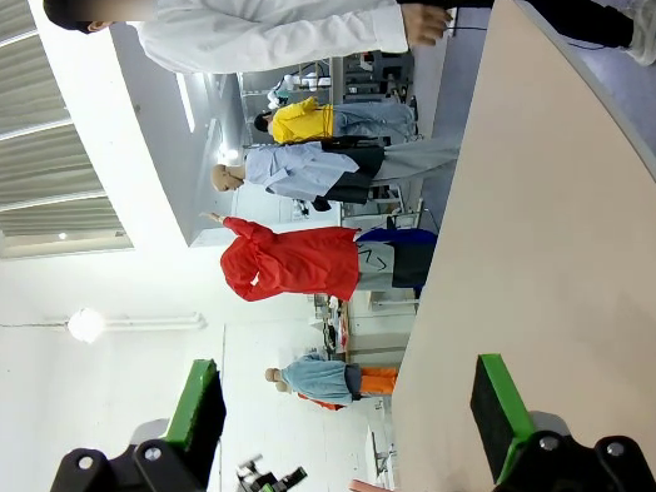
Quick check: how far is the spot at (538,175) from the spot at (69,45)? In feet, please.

Straight-line distance, the spot at (538,175) to the spot at (69,45): 11ft.

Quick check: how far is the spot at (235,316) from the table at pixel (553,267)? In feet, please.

Straight-line distance, the spot at (235,316) to the table at pixel (553,267): 17ft.

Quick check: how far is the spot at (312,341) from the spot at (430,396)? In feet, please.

Straight-line distance, the spot at (312,341) to the spot at (430,396): 16ft.

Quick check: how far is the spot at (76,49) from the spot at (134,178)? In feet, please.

Straight-line distance, the spot at (76,49) to the spot at (134,178): 4ft.

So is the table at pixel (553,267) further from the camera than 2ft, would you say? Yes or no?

no

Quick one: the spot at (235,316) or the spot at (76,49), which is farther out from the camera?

Seen from the camera, of the spot at (76,49) and the spot at (235,316) the further one is the spot at (235,316).

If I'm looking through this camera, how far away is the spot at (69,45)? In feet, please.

The photo places the spot at (69,45) at a depth of 8ft.

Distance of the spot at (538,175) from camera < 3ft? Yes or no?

yes

